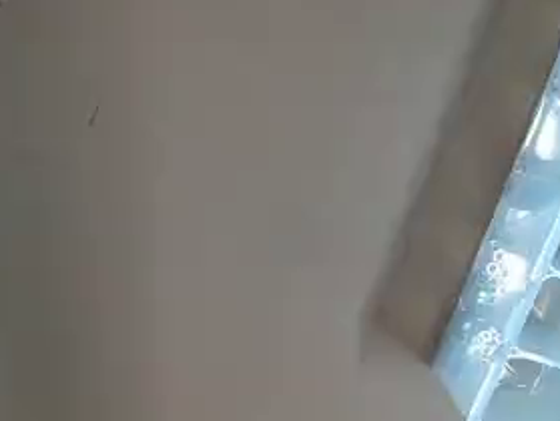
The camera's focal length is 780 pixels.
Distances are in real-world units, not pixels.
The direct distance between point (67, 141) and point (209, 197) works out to 11.1 cm.
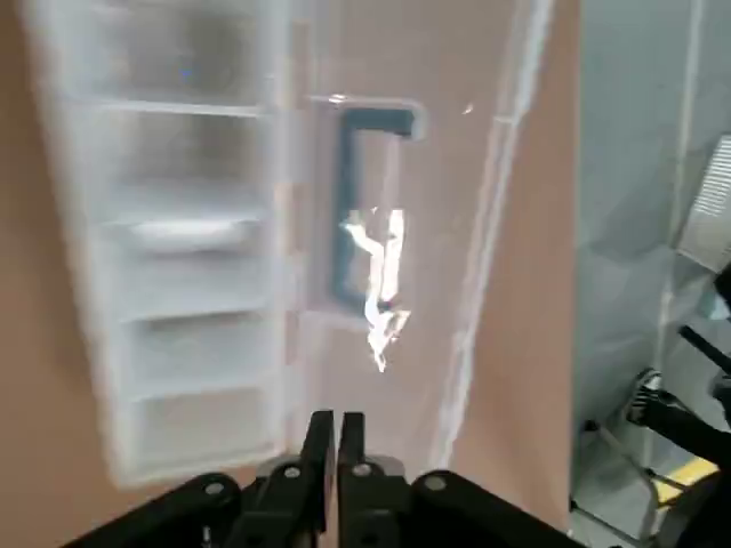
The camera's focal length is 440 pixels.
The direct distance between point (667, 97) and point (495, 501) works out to 165.1 cm.
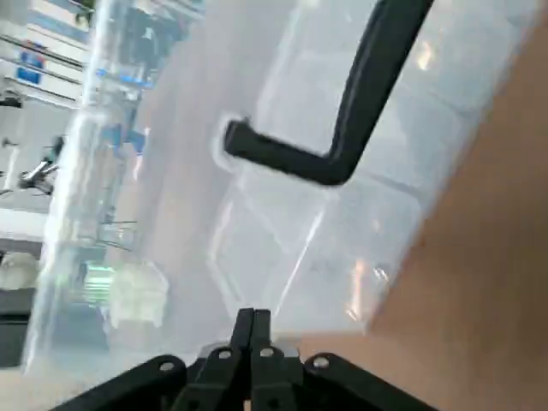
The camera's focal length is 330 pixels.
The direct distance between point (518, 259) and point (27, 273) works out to 153.0 cm.
